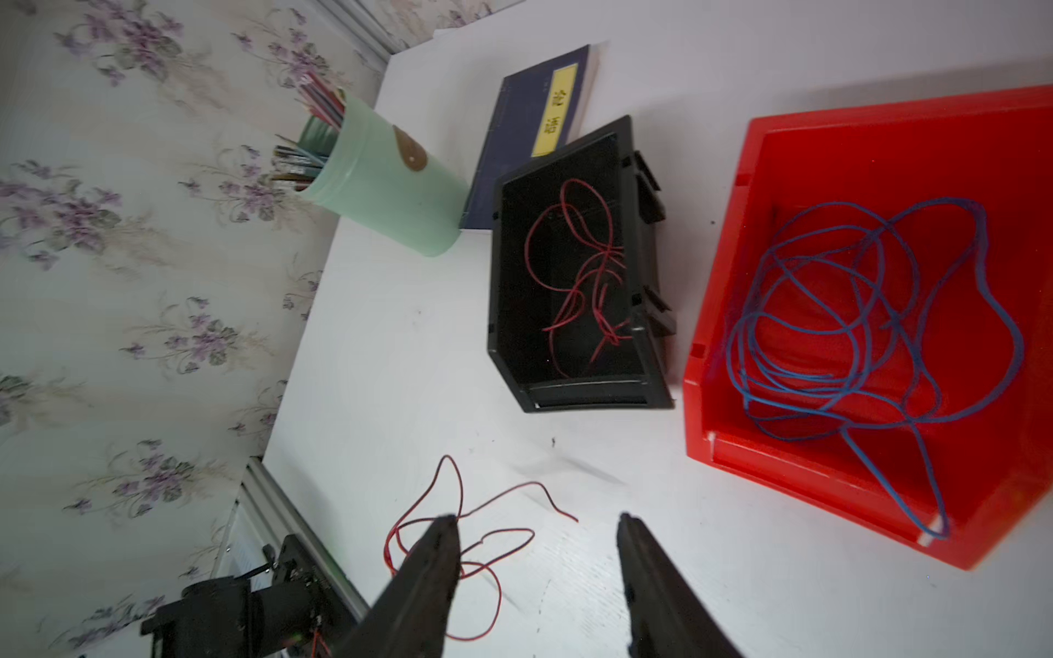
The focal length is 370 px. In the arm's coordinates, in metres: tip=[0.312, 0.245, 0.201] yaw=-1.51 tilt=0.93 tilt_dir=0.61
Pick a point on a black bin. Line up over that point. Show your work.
Black bin: pixel (623, 380)
Spot straight below the gripper: (698, 481)
Error right in the image ≈ -0.030 m
Error up in the image ≈ 0.061 m
Image right, in the arm's axes = (cos(yaw), sin(yaw)) = (cos(-1.51), sin(-1.51)) = (0.061, -0.998)
Image up, in the arm's axes = (-sin(yaw), cos(yaw)) = (0.998, 0.061)
Move = error right * image right + error up * image up = -0.030 * (0.061, -0.998) + 0.061 * (0.998, 0.061) = (0.059, 0.034) m
New position = tip + move = (0.312, 0.245) + (0.059, 0.034) = (0.371, 0.279) m
Length of the move = sqrt(0.059^2 + 0.034^2) = 0.068 m
Lined up already (within 0.02 m)? 0.068 >= 0.02, so no
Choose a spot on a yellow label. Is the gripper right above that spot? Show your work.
Yellow label: pixel (550, 129)
Spot straight below the gripper: (698, 481)
Error right in the image ≈ -0.105 m
Error up in the image ≈ 0.314 m
Image right, in the arm's axes = (cos(yaw), sin(yaw)) = (cos(-1.51), sin(-1.51)) = (0.061, -0.998)
Image up, in the arm's axes = (-sin(yaw), cos(yaw)) = (0.998, 0.061)
Move = error right * image right + error up * image up = -0.105 * (0.061, -0.998) + 0.314 * (0.998, 0.061) = (0.307, 0.124) m
New position = tip + move = (0.312, 0.245) + (0.307, 0.124) = (0.619, 0.369) m
Length of the move = sqrt(0.307^2 + 0.124^2) = 0.331 m
Lined up (within 0.02 m)? 0.331 >= 0.02, so no
